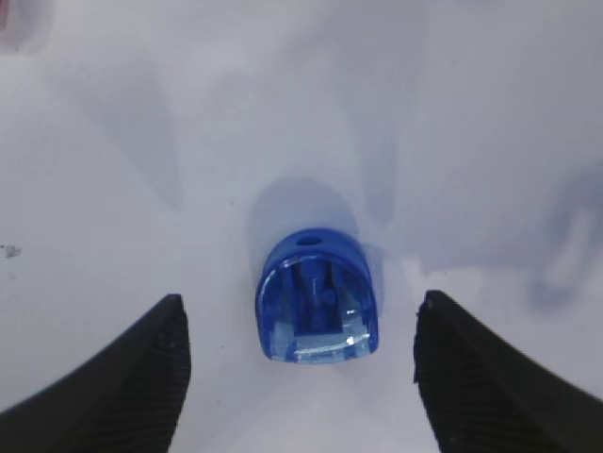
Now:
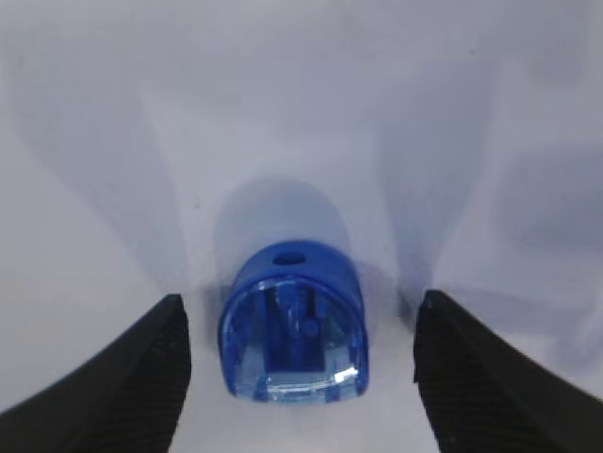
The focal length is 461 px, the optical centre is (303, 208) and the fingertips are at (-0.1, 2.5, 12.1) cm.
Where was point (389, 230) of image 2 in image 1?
[390, 217]
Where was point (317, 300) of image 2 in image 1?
[333, 272]
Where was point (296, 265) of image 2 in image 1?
[315, 245]
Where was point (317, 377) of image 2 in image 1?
[336, 338]
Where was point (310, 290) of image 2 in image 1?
[327, 263]
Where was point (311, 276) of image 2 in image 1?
[328, 251]
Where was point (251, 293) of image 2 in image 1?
[279, 269]
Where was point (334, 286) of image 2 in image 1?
[347, 259]
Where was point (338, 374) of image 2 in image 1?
[354, 336]
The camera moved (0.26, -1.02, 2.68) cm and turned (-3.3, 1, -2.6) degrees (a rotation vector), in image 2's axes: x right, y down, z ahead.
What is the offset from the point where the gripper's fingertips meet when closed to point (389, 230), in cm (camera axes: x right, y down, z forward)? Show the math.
In image 1: (390, 217)
Lens distortion: small
Without the rotation = (390, 217) rotated by (3.3, -1, 2.6) degrees = (382, 194)
Disparity in y = 194 - 230 = -36 px
Pixels from centre = 194 - 208 = -14 px
Depth = (focal length * move down - pixels from centre * move ahead) / disparity = (461 * (-1.02) - (-14) * 2.68) / (-36) = (-470.22 - (-37.52)) / (-36) = -432.7 / (-36) = 12.0 cm
Right of the camera = (x - centre x) * depth / focal length = (389 - 303) * 12.0 / 461 = 2.2 cm
Down from the camera = (y - centre y) * depth / focal length = (230 - 208) * 12.0 / 461 = 0.6 cm
From the fingertips = (right, down, depth) - fingertips = (2.2, 0.6, 12.0) - (-0.1, 2.5, 12.1) = (2.3, -1.9, -0.1) cm
Between the fingers? no
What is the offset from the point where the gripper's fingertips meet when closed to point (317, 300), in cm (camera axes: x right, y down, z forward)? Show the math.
In image 1: (333, 272)
Lens distortion: small
Without the rotation = (333, 272) rotated by (3.3, -1, 2.6) degrees = (322, 246)
Disparity in y = 246 - 300 = -54 px
Pixels from centre = 246 - 208 = 38 px
Depth = (focal length * move down - pixels from centre * move ahead) / disparity = (461 * (-1.02) - 38 * 2.68) / (-54) = (-470.22 - 101.84) / (-54) = -572.06 / (-54) = 10.6 cm
Right of the camera = (x - centre x) * depth / focal length = (317 - 303) * 10.6 / 461 = 0.3 cm
Down from the camera = (y - centre y) * depth / focal length = (300 - 208) * 10.6 / 461 = 2.1 cm
From the fingertips = (right, down, depth) - fingertips = (0.3, 2.1, 10.6) - (-0.1, 2.5, 12.1) = (0.4, -0.4, -1.5) cm
Between the fingers? maybe
